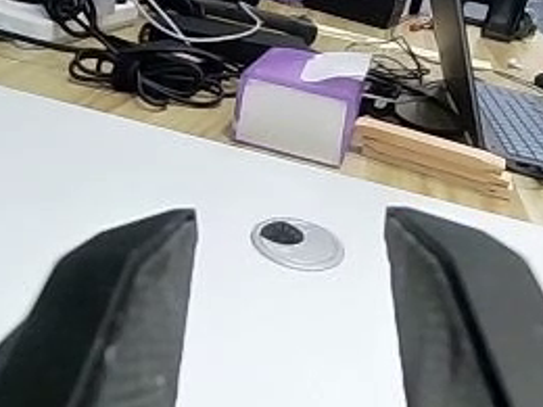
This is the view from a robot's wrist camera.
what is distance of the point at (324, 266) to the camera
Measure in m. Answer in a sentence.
It's 0.369 meters away.
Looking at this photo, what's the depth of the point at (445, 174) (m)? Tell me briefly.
Looks like 0.547 meters.
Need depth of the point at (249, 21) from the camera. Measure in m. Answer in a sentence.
I'd estimate 0.875 meters.
